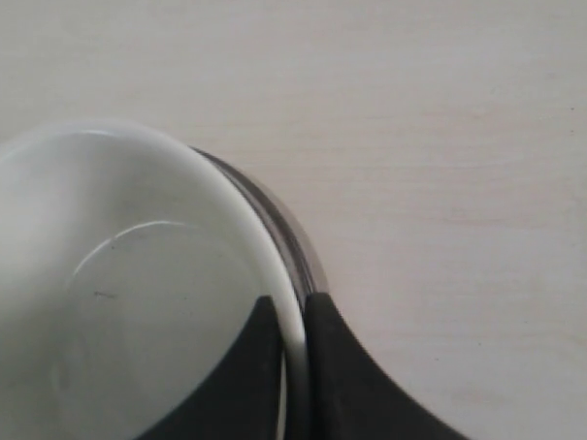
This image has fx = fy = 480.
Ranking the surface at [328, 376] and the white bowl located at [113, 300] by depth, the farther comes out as the white bowl located at [113, 300].
